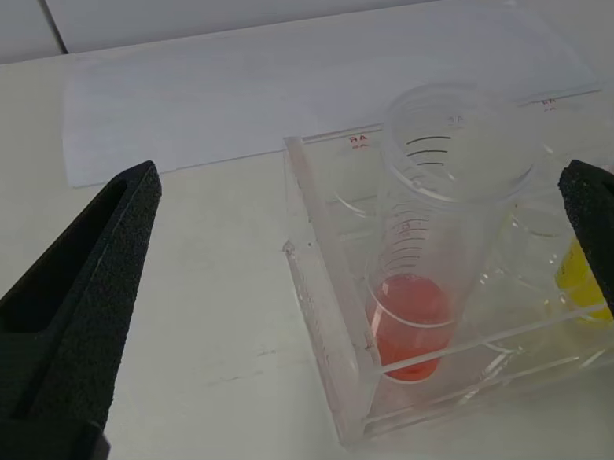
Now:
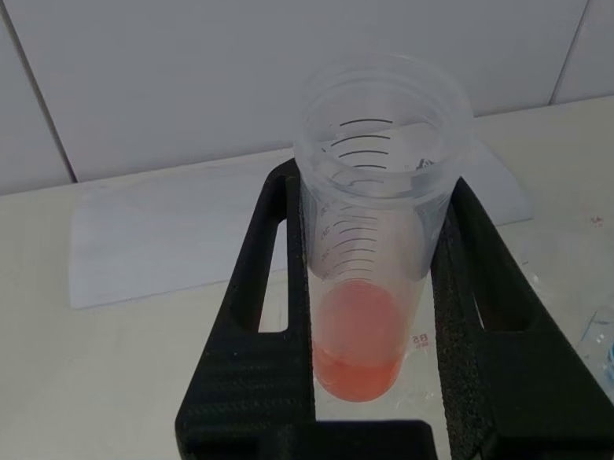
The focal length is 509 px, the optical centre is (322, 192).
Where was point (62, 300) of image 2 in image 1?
[55, 177]
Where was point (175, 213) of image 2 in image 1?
[182, 85]
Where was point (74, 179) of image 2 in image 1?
[64, 50]
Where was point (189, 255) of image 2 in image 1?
[200, 129]
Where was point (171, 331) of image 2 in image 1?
[183, 209]
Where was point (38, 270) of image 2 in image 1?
[27, 146]
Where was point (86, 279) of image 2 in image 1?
[81, 154]
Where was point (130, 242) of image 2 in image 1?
[131, 115]
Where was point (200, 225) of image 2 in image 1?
[212, 97]
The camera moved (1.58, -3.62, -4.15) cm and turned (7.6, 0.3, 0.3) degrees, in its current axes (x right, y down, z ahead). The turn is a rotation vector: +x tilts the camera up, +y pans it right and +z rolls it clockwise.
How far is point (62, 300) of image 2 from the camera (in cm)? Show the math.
Same point in image 1: (55, 177)
Lens distortion: small
With the camera's turn undone = (55, 177) rotated by (-7.6, -0.3, -0.3) degrees = (50, 246)
Parallax in y = 246 - 300 = -54 px
Pixels from centre = 246 - 192 = 54 px
Depth = (focal length * move down - pixels from centre * move ahead) / parallax = (509 * (-3.62) - 54 * (-4.15)) / (-54) = (-1842.58 - (-224.1)) / (-54) = -1618.48 / (-54) = 30.0 cm
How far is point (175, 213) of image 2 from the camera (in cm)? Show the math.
Same point in image 1: (182, 85)
Lens distortion: small
With the camera's turn undone = (182, 85) rotated by (-7.6, -0.3, -0.3) degrees = (181, 155)
Parallax in y = 155 - 213 = -58 px
Pixels from centre = 155 - 192 = -37 px
Depth = (focal length * move down - pixels from centre * move ahead) / parallax = (509 * (-3.62) - (-37) * (-4.15)) / (-58) = (-1842.58 - 153.55) / (-58) = -1996.13 / (-58) = 34.4 cm
